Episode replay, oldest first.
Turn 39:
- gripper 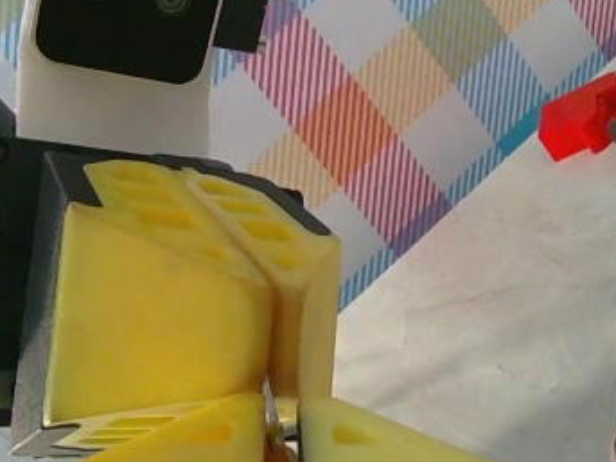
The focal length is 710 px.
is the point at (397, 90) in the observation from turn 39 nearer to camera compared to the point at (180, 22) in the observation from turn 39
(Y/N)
N
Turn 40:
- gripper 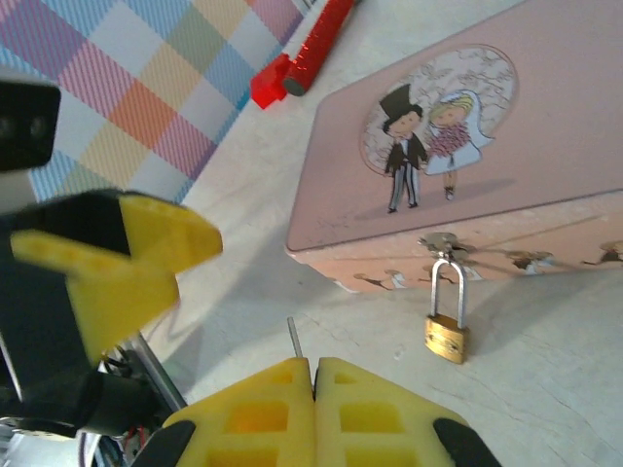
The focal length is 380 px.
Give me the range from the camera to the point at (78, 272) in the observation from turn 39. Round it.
About 4 in from the camera.
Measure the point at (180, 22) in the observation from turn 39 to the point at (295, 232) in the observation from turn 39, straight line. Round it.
Close to 3 in.
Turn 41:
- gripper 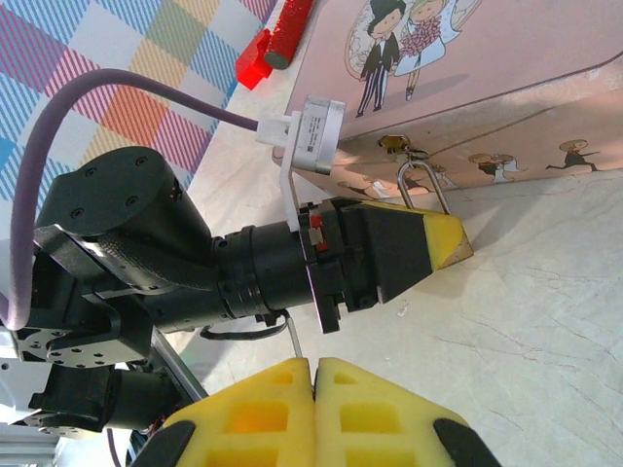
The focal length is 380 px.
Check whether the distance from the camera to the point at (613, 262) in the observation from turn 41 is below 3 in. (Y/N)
N
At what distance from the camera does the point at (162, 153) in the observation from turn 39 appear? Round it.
Somewhere near 7 in.
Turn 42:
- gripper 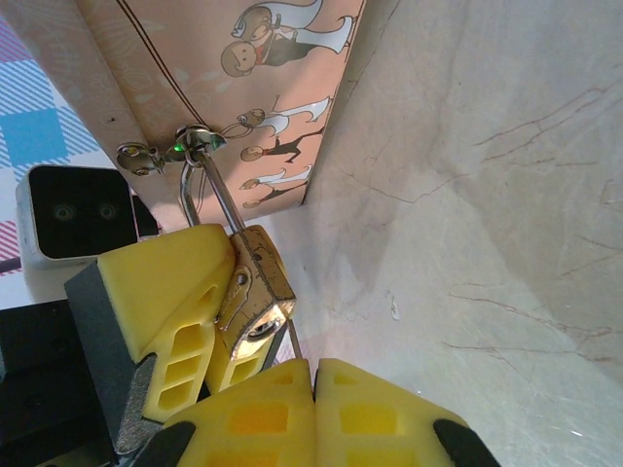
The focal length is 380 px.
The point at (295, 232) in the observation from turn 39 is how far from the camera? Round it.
Maybe 5 in.
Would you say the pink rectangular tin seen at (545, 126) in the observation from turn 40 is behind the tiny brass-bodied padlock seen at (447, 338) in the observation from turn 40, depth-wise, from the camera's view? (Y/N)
N
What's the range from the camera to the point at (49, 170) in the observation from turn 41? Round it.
Approximately 24 in.
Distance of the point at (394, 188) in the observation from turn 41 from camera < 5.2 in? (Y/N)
N
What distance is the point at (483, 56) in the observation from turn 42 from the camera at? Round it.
Close to 3 in.
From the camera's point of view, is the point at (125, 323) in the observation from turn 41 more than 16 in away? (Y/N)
N
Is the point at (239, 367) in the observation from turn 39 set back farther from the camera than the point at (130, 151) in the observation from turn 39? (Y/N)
N
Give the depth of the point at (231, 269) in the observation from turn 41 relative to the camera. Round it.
It's roughly 9 in from the lens.
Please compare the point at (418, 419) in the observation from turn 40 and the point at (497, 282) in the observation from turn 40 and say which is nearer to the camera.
the point at (418, 419) in the observation from turn 40
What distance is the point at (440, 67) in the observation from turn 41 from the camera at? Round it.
It's 9 in away.
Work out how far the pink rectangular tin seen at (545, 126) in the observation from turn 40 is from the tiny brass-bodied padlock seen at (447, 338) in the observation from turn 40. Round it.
Straight line: 6 in.
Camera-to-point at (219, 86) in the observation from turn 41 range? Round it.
Somewhere near 30 in.
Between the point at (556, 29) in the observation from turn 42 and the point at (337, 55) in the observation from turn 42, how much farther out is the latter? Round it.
By about 2 in.
